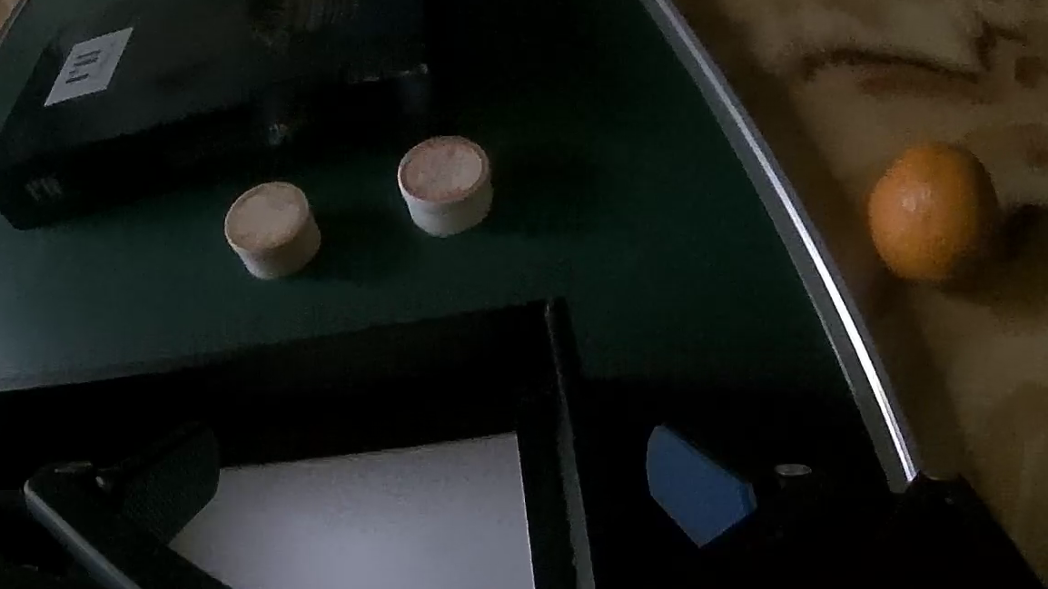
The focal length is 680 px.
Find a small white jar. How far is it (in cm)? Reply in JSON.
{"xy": [447, 188], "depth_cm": 29.6}
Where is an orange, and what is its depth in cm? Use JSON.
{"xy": [936, 209], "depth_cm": 24.3}
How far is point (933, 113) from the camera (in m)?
0.34
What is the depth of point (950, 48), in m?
0.38
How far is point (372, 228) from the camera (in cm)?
31.8
